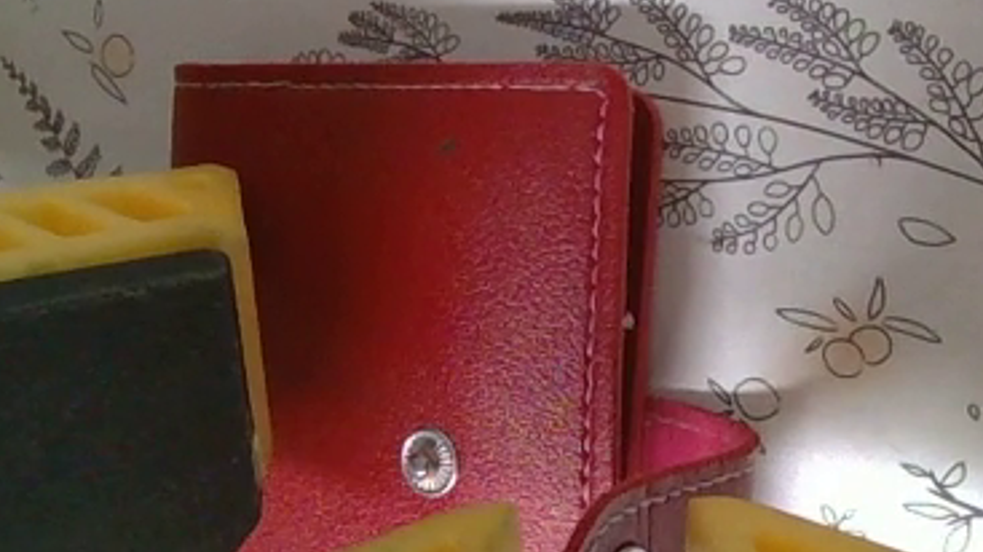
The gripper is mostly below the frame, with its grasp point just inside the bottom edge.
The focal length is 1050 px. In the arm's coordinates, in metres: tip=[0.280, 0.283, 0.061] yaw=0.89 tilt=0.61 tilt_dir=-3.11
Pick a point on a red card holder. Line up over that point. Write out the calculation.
Red card holder: at (451, 218)
Where the gripper would land: (681, 482)
Error right in the image ≈ -0.032 m
Error up in the image ≈ 0.028 m
Image right, in the arm's axes = (cos(yaw), sin(yaw)) = (cos(0.89), sin(0.89)) = (0.629, 0.777)
Image up, in the arm's axes = (-sin(yaw), cos(yaw)) = (-0.777, 0.629)
Move = error right × image right + error up × image up = -0.032 × (0.629, 0.777) + 0.028 × (-0.777, 0.629) = (-0.042, -0.007) m
Goal = tip + move = (0.280, 0.283) + (-0.042, -0.007) = (0.238, 0.276) m
Length of the move = √((-0.042)² + (-0.007)²) = 0.043 m
Lined up to begin with (within 0.02 m)? 0.043 ≥ 0.02, so no
